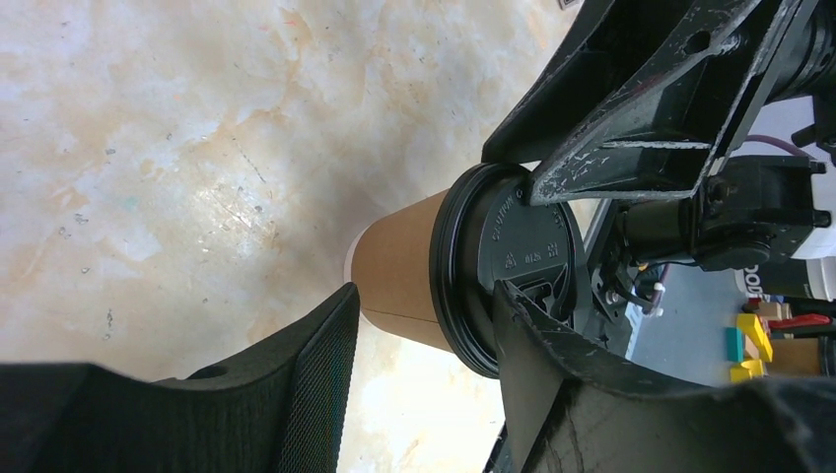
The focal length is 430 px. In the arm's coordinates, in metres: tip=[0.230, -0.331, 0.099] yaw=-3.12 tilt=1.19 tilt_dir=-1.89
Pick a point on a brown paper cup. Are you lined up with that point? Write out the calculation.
Brown paper cup: at (390, 258)
Going straight down, the gripper lands at: (424, 291)
Offset right in the picture ≈ 0.008 m (measured in the arm's xy plane; from this camera angle, the point appears left of the landing spot)
Offset up in the picture ≈ 0.016 m
Picture right, in the arm's axes = (cos(yaw), sin(yaw)) = (cos(-3.12), sin(-3.12)) = (-1.000, -0.022)
Picture up, in the arm's axes = (-sin(yaw), cos(yaw)) = (0.022, -1.000)
Move = offset right * picture right + offset up * picture up = 0.008 * (-1.000, -0.022) + 0.016 * (0.022, -1.000) = (-0.008, -0.016) m
New position = tip + move = (0.230, -0.331) + (-0.008, -0.016) = (0.222, -0.347) m
Distance to move = sqrt((-0.008)^2 + (-0.016)^2) = 0.018 m
Lined up (within 0.02 m)? 0.018 < 0.02, so yes
